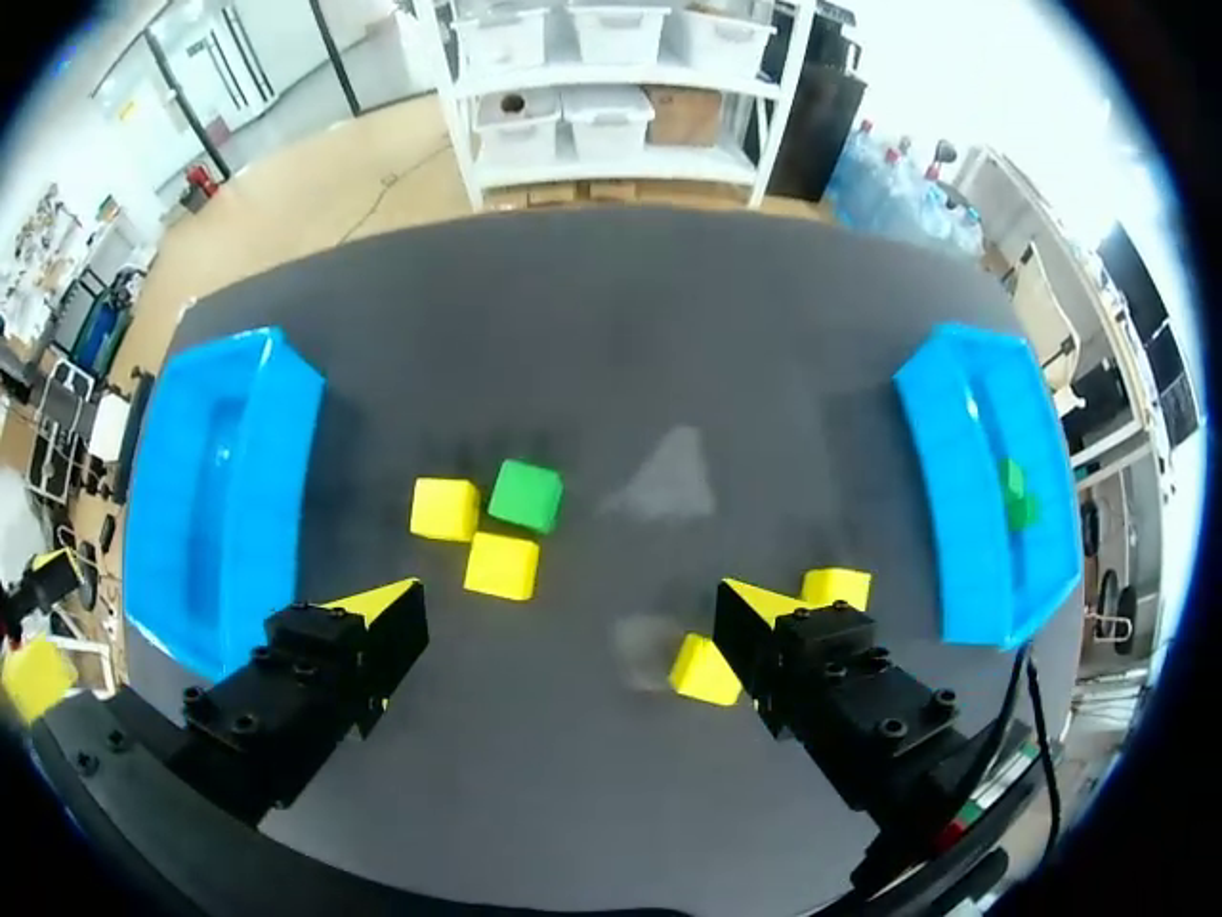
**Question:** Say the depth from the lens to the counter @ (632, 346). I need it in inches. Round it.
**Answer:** 10 inches

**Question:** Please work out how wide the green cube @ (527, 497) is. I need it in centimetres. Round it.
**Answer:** 3 centimetres

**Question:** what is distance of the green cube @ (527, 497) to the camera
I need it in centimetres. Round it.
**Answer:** 20 centimetres

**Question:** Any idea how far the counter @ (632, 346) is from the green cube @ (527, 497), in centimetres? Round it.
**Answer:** 12 centimetres

